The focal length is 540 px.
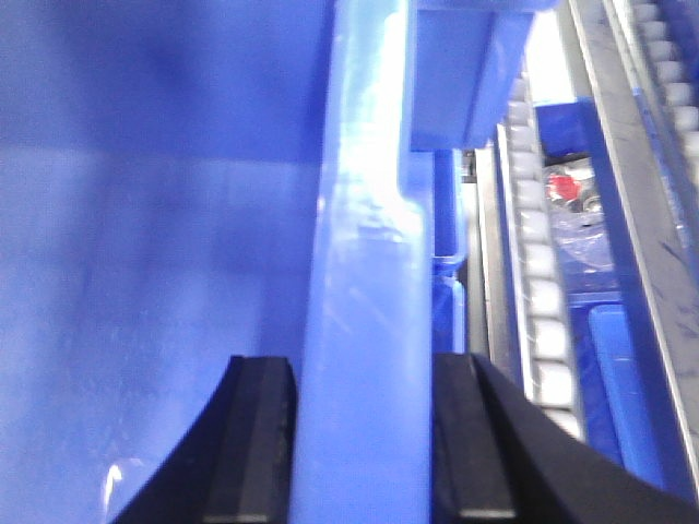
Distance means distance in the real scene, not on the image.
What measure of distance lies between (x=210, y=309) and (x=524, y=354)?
273mm

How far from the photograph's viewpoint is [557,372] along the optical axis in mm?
431

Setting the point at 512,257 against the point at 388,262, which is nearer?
the point at 388,262

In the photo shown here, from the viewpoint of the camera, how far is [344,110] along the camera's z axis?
0.395ft

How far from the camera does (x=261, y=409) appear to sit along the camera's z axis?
0.310 ft

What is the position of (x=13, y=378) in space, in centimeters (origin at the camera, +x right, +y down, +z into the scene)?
(-15.8, 6.3, 25.7)

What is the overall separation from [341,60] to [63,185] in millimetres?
225

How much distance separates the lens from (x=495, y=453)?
0.087 metres

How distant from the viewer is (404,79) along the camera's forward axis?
126 millimetres

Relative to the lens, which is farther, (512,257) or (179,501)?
(512,257)

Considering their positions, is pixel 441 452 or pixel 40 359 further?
pixel 40 359

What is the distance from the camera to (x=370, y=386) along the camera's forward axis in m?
0.091

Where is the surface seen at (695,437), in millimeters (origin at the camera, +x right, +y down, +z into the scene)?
(220, 123, 344)

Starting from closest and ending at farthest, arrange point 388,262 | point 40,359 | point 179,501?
point 179,501 → point 388,262 → point 40,359

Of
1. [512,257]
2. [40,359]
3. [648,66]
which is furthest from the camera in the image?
[648,66]

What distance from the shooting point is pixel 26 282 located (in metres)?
0.273

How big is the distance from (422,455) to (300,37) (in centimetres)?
18.4

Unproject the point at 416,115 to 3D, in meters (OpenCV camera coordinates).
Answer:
(0.040, -0.076, 0.315)

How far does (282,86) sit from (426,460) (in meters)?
0.196

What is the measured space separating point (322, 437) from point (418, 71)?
24.5 centimetres

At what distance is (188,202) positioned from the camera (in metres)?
0.290

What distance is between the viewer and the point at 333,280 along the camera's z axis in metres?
0.100

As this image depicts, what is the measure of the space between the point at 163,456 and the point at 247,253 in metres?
0.103
